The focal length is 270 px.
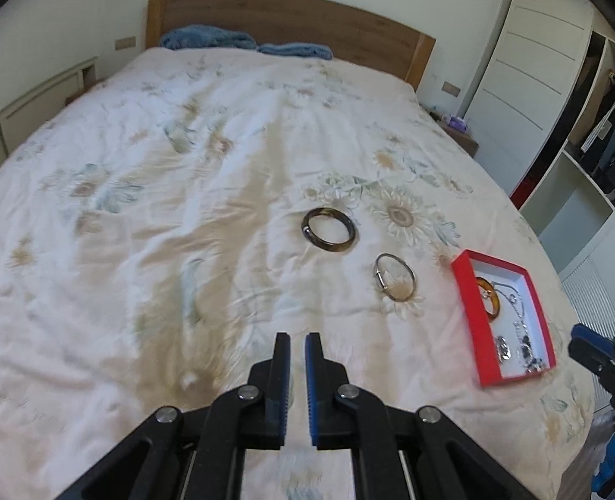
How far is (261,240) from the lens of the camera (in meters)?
0.331

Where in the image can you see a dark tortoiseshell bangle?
(329, 231)

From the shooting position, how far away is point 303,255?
1.086 feet

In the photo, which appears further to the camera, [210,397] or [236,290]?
[236,290]

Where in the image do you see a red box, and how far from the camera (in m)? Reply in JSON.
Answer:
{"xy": [469, 308], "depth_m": 0.319}

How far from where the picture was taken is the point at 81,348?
164 millimetres

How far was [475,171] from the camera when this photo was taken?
2.421 feet

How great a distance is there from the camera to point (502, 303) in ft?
1.194

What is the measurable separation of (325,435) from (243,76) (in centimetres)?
108.0

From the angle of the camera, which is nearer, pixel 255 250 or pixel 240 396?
pixel 240 396

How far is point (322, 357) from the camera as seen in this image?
0.313 feet

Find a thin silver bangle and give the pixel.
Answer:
[395, 277]

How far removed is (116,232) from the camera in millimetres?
265

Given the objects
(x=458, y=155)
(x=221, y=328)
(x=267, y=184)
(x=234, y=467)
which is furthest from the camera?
(x=458, y=155)

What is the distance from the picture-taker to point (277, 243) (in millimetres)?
333

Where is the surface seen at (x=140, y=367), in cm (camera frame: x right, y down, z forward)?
(-14.3, 9.8, 17.7)

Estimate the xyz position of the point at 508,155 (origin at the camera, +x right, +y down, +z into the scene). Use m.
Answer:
(1.324, -0.651, 1.290)

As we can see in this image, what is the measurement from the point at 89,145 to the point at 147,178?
0.286 metres

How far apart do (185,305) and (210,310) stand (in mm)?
27

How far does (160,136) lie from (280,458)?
0.542 metres
